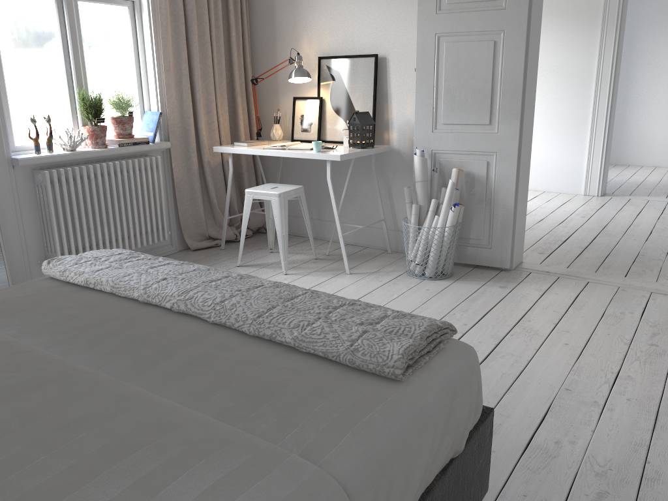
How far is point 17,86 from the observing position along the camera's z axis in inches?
132

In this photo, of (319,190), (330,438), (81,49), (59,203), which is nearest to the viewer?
(330,438)

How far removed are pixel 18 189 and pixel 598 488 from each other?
3231mm

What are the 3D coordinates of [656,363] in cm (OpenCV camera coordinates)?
(141, 50, 253)

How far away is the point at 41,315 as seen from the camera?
169 centimetres

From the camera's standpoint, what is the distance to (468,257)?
3.87 meters

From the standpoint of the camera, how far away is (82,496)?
0.89 metres

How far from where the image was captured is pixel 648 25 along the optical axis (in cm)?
796

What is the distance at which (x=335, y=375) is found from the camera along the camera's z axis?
4.39 feet

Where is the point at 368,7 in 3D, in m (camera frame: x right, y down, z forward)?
(0.24, -1.65, 3.95)

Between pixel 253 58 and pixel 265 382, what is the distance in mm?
3802

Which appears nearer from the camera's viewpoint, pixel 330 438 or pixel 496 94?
pixel 330 438

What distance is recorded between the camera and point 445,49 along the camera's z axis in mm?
3589

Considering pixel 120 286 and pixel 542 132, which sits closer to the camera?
pixel 120 286

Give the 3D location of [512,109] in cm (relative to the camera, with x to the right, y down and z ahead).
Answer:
(108, -85, 351)

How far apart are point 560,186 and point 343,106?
11.0 ft

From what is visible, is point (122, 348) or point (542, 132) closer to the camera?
point (122, 348)

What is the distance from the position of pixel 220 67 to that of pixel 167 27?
20.9 inches

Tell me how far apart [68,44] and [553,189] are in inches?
200

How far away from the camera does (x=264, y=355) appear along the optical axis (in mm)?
1420

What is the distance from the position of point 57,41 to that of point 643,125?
777cm

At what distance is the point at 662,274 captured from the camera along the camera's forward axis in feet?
12.1

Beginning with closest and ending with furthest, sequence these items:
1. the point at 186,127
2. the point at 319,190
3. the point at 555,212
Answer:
the point at 186,127, the point at 319,190, the point at 555,212
